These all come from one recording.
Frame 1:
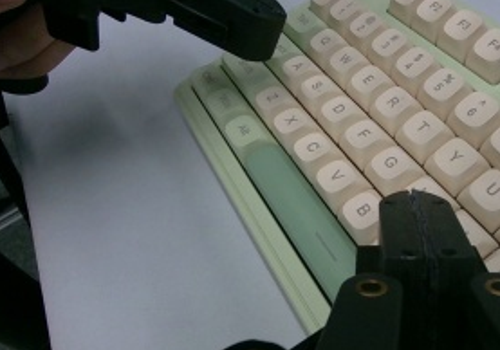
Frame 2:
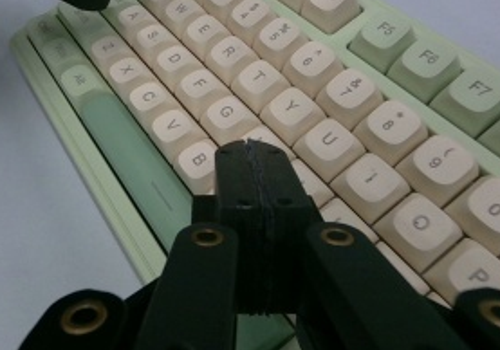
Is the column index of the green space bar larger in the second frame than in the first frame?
no

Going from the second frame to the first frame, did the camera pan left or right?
left

